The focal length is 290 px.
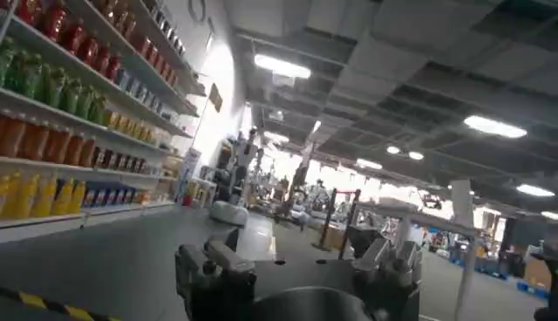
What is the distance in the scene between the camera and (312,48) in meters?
4.59
